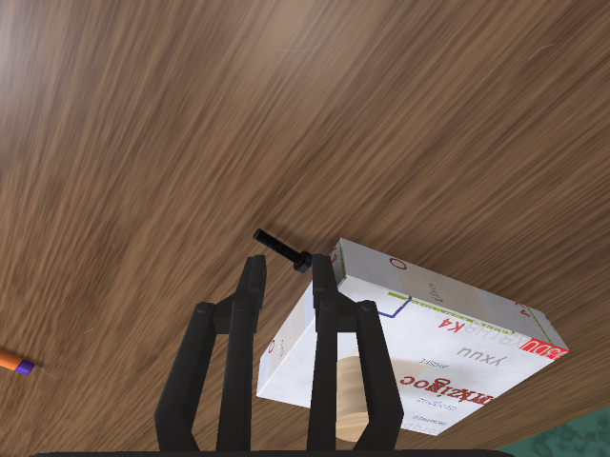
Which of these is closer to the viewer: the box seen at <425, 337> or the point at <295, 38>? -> point at <295, 38>
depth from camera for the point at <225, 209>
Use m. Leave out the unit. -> 0.167
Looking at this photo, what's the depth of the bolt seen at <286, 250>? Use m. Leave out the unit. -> 0.172
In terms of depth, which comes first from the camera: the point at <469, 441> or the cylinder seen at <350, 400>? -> cylinder seen at <350, 400>
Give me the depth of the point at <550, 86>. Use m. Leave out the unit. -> 0.133
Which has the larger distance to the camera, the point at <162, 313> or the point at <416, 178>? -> point at <162, 313>
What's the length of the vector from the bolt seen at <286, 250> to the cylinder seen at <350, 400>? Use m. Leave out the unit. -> 0.082
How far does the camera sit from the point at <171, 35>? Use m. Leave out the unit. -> 0.122
